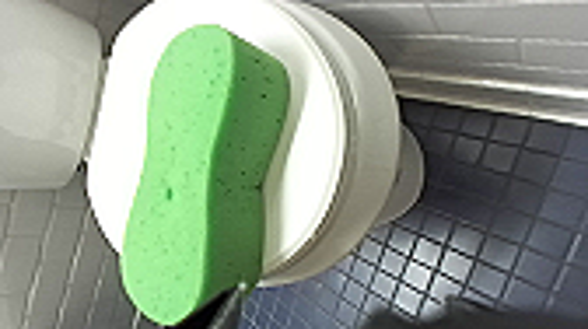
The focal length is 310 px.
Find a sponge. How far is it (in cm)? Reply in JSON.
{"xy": [204, 166], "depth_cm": 21.7}
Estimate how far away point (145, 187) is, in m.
0.26
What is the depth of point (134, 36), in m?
0.41
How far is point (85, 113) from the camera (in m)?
0.51
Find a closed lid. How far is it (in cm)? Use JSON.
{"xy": [320, 176], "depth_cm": 23.0}
